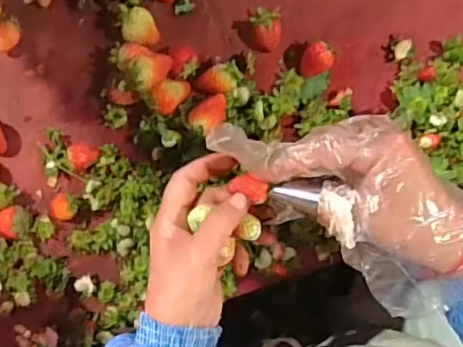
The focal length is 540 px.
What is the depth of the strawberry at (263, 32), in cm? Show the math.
Opposite edges: (263, 7), (263, 52)
Actual size ≈ 3.7 cm
Size in pixels = 52 - 7 = 45 px
Depth = focal length * actual size / size in pixels = 540 * 3.7 / 45 = 44.4 cm
